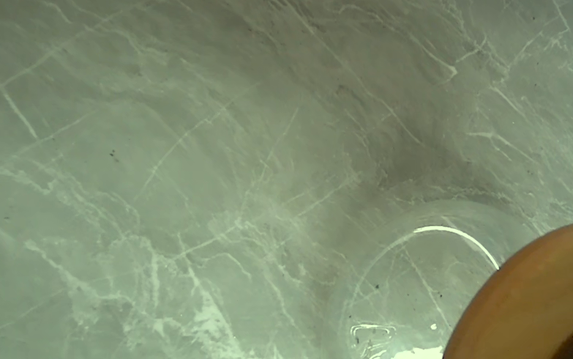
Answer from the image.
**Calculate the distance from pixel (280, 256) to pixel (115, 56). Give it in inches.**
3.7 inches

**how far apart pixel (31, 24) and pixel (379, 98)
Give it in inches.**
5.1 inches

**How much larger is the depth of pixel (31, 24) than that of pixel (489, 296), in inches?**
3.9 inches

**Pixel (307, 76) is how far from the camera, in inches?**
8.6 inches

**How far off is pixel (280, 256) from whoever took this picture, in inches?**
8.7 inches

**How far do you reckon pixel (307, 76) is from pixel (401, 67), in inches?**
1.7 inches

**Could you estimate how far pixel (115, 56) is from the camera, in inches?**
8.3 inches

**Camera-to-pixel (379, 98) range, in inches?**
8.7 inches

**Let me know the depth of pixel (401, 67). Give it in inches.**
8.8 inches

